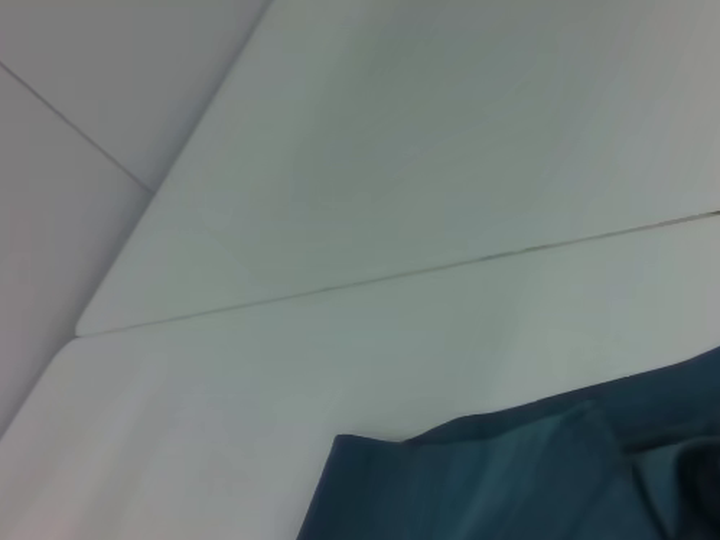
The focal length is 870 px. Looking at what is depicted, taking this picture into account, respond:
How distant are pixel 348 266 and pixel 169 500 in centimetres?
19.8

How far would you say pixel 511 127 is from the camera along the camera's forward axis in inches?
23.28

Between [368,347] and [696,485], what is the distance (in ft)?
0.800

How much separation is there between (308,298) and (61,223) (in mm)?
410

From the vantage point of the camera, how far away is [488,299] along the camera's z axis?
0.492 m

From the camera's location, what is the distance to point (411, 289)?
1.797 ft

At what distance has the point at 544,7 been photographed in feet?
2.191

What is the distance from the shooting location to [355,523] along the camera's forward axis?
43.9cm

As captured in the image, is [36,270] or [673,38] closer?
[673,38]

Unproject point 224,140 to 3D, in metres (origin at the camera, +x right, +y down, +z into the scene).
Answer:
(-0.150, -0.143, 0.968)

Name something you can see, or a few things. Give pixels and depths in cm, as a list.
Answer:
- shirt [541, 521]: 36.3 cm

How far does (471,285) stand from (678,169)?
0.425 ft

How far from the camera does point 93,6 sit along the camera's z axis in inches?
38.19

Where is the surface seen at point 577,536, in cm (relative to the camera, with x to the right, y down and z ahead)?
(8.6, 10.5, 34.8)

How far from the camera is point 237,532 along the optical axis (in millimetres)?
511

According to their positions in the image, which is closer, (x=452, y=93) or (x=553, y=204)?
(x=553, y=204)

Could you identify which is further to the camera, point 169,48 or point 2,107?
point 169,48

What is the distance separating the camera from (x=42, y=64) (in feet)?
3.026
